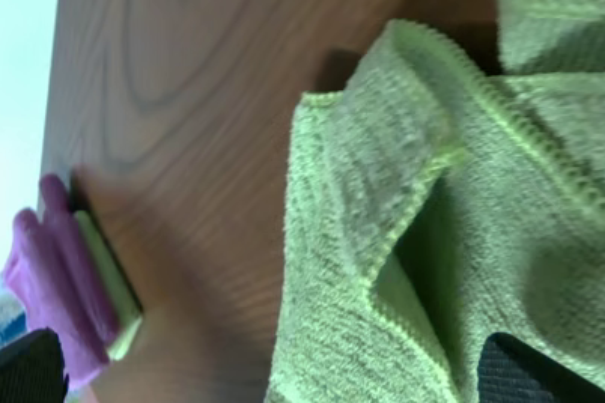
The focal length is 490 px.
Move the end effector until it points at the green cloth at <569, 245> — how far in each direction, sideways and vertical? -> 6.0 cm to the right and 2.1 cm up in the gripper frame.
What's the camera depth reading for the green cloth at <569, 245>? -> Maybe 9.6 cm.
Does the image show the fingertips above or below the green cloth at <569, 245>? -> In the image, the fingertips are below the green cloth at <569, 245>.
